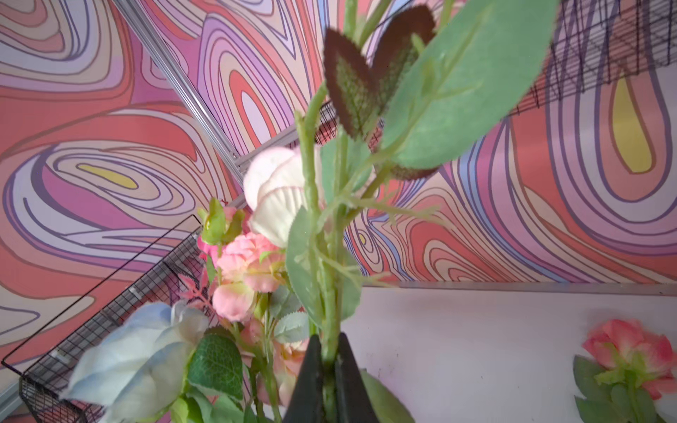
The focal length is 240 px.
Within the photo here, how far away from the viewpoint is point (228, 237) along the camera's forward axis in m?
0.179

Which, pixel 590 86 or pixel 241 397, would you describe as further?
pixel 590 86

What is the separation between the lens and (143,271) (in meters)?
0.527

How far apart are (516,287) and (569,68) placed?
368 mm

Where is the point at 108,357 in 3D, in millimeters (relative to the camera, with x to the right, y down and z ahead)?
(-117, 75, 128)

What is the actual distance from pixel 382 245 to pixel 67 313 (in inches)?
26.24

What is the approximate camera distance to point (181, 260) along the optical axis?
558mm

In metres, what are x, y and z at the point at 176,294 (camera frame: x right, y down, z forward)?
(-0.341, 0.181, 0.545)

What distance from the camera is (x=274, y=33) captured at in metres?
0.473

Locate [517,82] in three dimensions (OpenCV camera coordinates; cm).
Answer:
(4.9, -3.1, 6.0)

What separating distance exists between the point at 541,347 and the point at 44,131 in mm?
946

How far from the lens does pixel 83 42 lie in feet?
1.688

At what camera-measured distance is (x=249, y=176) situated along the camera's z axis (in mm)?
138

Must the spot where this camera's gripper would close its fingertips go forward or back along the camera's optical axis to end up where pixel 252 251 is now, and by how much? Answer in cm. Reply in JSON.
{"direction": "forward", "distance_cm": 6.2}

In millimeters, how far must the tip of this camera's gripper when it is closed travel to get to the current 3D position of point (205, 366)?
83

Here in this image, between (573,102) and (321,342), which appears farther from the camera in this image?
(573,102)

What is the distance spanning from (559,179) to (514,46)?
0.452m

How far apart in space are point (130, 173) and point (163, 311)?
1.734 feet

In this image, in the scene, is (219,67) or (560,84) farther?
(219,67)

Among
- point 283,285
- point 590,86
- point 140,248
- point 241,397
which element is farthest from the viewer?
point 140,248

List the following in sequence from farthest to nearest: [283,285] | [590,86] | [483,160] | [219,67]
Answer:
[219,67]
[483,160]
[590,86]
[283,285]

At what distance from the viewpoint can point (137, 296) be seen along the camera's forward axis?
0.488 metres

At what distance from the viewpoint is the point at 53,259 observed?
435mm

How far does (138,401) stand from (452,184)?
1.658 ft

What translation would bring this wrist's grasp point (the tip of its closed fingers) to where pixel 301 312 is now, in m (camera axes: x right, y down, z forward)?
(-0.015, 0.013, 0.065)

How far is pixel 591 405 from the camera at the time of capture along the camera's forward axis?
30.0cm

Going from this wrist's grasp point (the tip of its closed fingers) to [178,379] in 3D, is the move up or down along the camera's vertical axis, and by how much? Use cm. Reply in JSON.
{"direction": "down", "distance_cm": 4.5}
